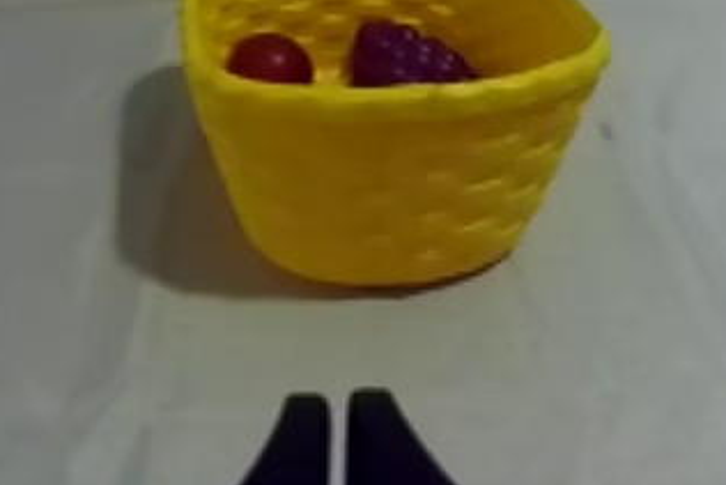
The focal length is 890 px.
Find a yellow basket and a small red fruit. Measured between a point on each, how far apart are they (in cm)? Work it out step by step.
Yellow basket: pixel (389, 178), depth ≈ 35.1 cm
Small red fruit: pixel (281, 58), depth ≈ 50.6 cm
Difference across the image ≈ 8.9 cm
Depth difference = 50.6 − 35.1 = 15.5 cm
Straight-line distance = √(difference across the image² + depth difference²) = √(8.9² + 15.5²) = 17.9 cm
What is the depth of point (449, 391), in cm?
35.0
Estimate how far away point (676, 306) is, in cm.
37.6
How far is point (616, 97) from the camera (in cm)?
52.7
